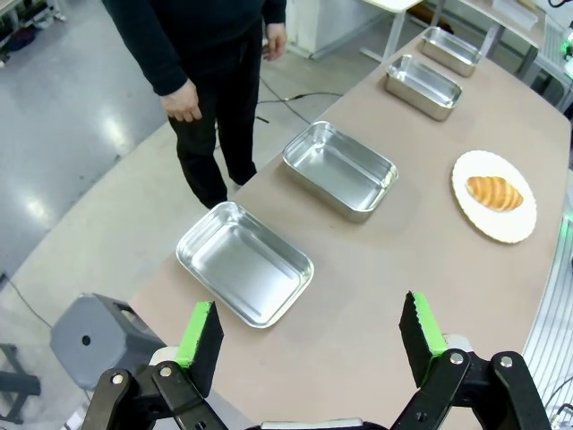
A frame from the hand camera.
Operator: please estimate depth for point (383, 347)
Robot: around 45.5 centimetres
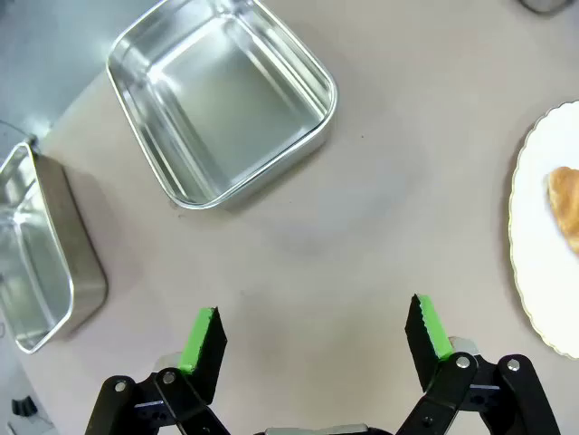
Operator: please estimate depth for point (351, 319)
Robot: around 22.8 centimetres
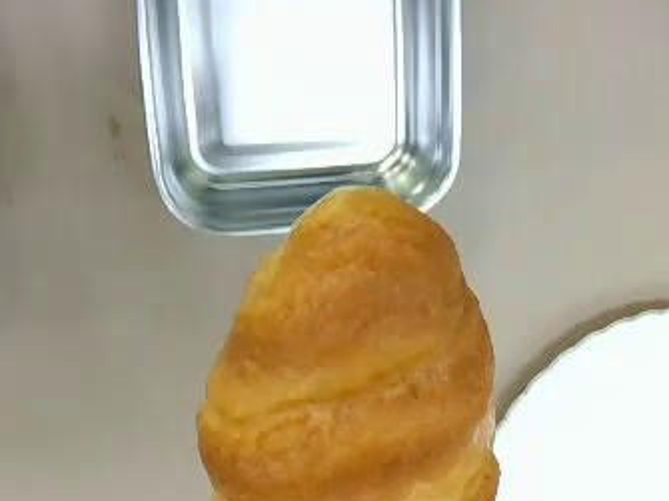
Operator: please estimate depth for point (276, 226)
Robot: around 30.3 centimetres
